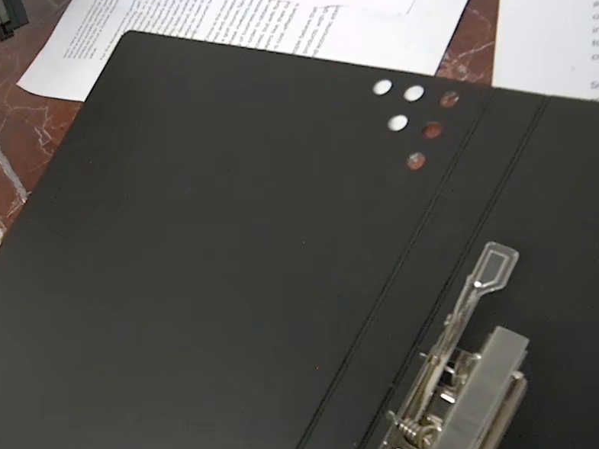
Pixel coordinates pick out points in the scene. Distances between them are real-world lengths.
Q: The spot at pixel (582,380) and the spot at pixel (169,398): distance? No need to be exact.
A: roughly 15 centimeters
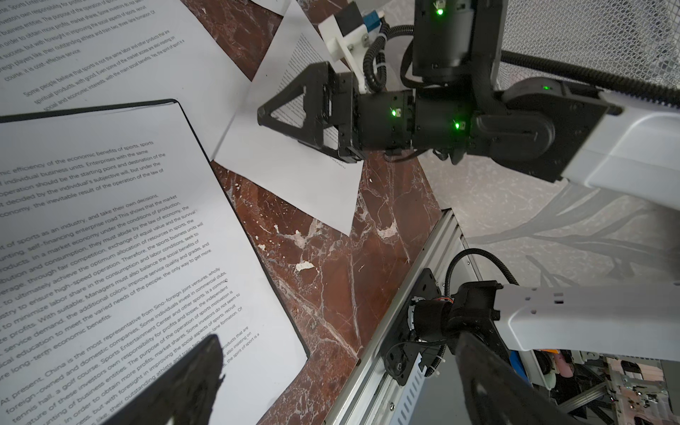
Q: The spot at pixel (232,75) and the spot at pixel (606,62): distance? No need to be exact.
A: roughly 54 centimeters
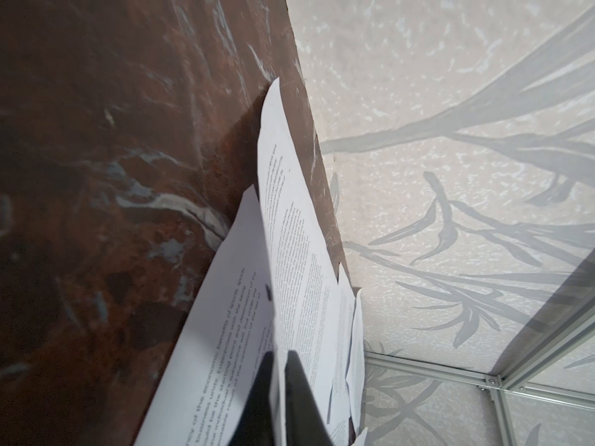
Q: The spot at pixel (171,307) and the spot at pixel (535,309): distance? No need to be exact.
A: roughly 68 centimeters
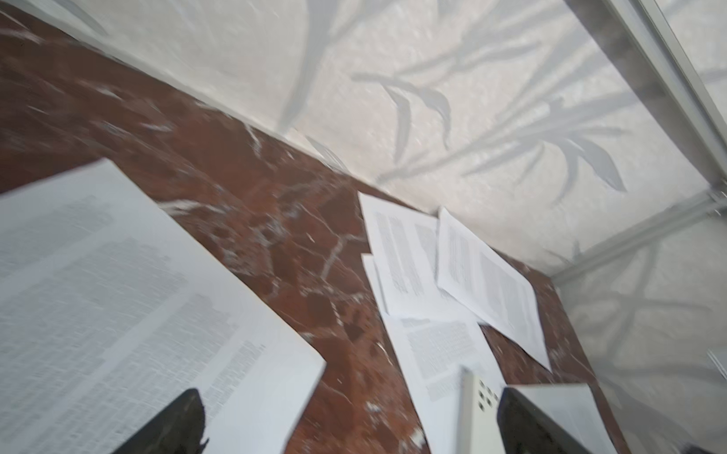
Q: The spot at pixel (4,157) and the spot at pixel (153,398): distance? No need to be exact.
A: roughly 23 centimeters
